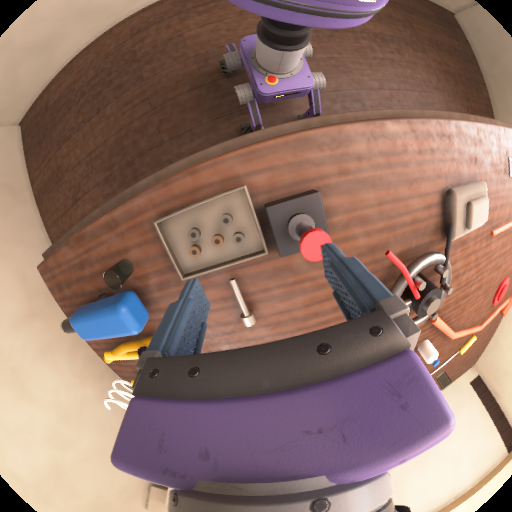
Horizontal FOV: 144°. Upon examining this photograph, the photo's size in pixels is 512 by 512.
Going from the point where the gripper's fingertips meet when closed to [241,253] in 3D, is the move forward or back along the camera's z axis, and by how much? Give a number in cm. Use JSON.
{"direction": "forward", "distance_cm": 28.6}

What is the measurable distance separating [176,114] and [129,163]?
0.416 metres

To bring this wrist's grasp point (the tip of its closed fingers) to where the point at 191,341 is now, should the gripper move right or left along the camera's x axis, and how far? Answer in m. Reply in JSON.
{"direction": "left", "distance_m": 0.043}

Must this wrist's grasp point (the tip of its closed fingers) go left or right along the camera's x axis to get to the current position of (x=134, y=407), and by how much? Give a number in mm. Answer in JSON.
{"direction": "left", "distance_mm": 45}

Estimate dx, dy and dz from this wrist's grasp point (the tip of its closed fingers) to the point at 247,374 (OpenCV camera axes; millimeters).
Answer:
(-7, 19, -99)

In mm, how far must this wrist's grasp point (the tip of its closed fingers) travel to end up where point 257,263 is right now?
303

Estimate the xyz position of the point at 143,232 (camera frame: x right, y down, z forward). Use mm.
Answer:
(-260, -54, 418)

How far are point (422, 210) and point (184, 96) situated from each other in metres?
1.241

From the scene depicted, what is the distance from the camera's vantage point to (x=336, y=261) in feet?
0.380

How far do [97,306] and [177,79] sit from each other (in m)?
1.222

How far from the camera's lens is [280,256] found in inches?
16.13

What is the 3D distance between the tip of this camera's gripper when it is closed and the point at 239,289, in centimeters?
32.5

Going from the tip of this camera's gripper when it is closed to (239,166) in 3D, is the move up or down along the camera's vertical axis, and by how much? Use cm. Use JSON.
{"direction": "up", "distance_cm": 19.1}

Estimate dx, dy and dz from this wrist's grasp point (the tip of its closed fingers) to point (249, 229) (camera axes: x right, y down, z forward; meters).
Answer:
(-0.018, -0.071, 0.264)

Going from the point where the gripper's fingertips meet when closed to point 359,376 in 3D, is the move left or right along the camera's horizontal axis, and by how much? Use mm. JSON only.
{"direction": "right", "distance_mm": 22}

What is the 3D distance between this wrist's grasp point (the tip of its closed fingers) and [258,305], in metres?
0.368

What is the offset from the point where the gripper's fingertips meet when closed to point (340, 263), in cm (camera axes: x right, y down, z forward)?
(4.5, -1.2, -4.0)

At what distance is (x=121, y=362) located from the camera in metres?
0.637

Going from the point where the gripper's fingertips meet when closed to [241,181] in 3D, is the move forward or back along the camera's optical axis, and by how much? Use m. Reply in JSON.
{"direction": "forward", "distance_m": 0.229}

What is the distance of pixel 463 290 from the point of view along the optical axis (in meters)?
0.532
